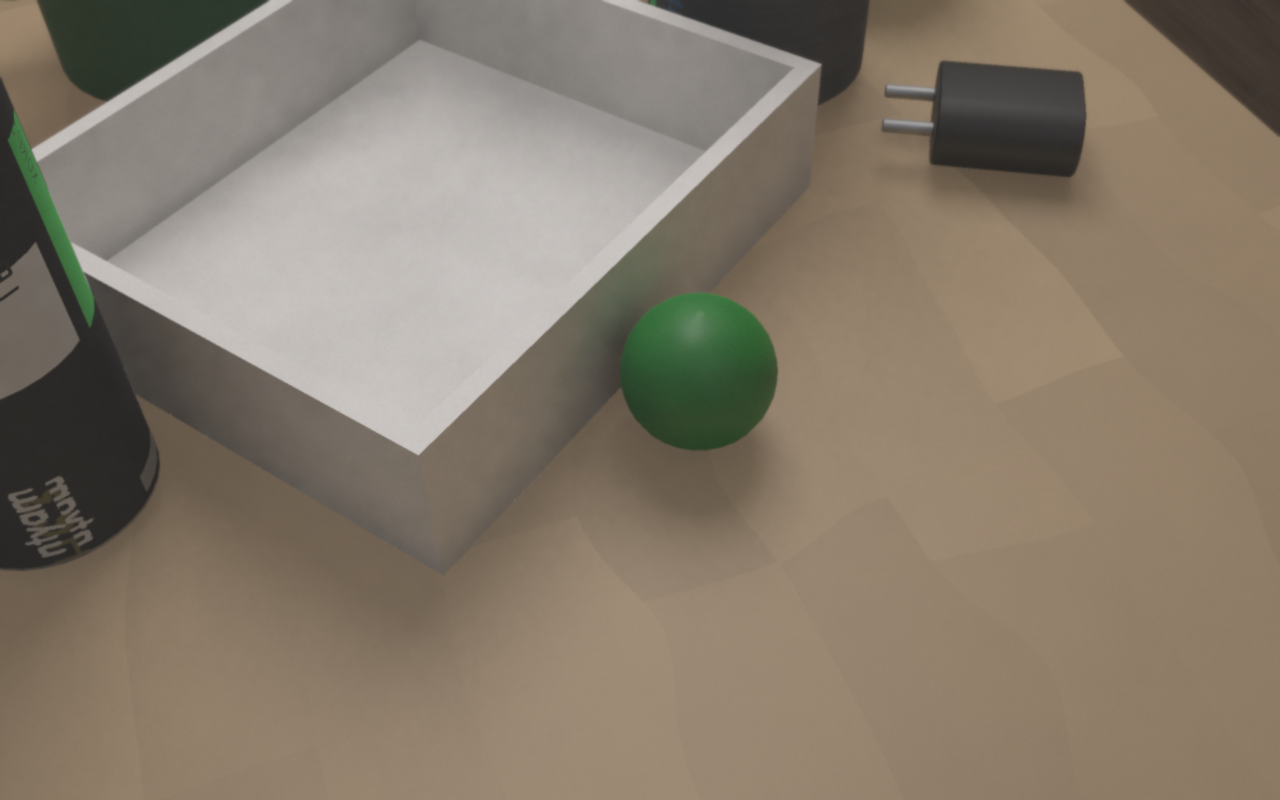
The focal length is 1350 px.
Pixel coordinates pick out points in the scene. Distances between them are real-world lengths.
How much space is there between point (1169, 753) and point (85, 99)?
0.392m

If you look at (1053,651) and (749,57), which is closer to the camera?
(1053,651)

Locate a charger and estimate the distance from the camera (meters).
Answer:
(1000, 118), 0.409 meters

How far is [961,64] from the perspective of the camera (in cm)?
42.6

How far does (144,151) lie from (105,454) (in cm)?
11.9

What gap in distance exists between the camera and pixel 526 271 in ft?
1.289

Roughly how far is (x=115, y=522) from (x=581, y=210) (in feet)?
0.538

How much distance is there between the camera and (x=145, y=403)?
36.4cm

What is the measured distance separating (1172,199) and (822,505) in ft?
0.550

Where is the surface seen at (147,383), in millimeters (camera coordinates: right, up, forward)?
(-130, 4, 356)

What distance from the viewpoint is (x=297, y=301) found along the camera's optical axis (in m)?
0.386

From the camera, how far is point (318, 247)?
0.402 meters

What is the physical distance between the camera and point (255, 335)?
376mm

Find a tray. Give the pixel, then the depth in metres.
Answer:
(421, 232), 0.406 metres

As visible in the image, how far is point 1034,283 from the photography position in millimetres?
390

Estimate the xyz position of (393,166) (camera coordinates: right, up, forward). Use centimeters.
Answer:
(-7.8, 7.4, 42.8)

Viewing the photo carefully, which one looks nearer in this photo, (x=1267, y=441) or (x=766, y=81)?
(x=1267, y=441)

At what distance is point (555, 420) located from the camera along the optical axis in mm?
340

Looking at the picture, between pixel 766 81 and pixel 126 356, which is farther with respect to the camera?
pixel 766 81
